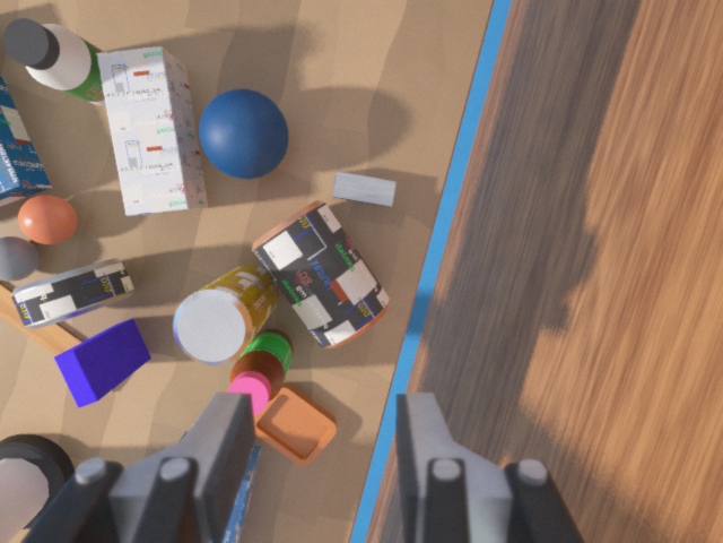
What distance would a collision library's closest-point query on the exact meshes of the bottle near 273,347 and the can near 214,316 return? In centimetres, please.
1.2
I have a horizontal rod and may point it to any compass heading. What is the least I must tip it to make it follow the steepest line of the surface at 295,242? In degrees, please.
3
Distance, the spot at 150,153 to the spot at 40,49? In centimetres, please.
9.3
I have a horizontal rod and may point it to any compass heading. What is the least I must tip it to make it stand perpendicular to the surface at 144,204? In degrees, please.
90
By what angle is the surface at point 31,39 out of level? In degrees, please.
0
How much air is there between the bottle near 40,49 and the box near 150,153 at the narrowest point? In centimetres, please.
0.4
